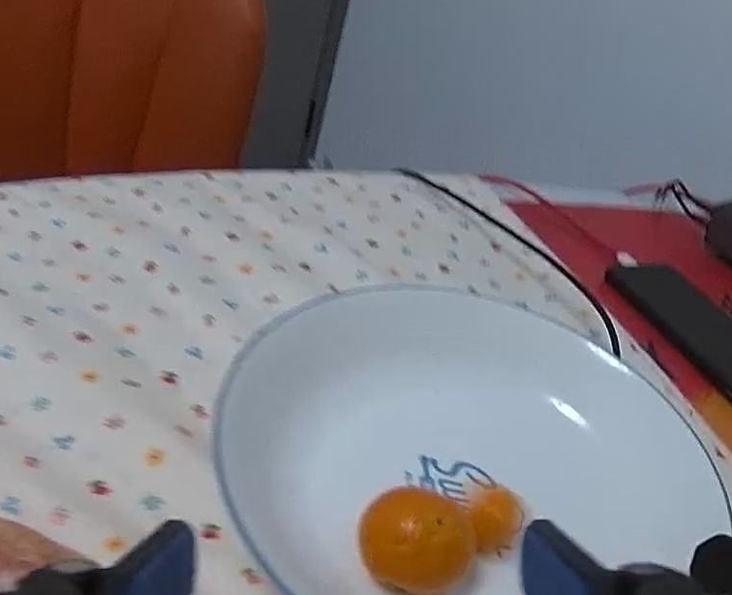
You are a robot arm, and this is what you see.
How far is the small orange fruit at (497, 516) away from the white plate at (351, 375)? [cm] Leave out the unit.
9.1

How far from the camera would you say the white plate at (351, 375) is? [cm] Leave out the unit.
31.1

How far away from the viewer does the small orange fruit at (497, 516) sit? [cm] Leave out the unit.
25.6

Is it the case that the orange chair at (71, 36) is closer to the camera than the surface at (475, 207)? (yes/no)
No.

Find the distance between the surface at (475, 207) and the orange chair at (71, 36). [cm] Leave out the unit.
62.6

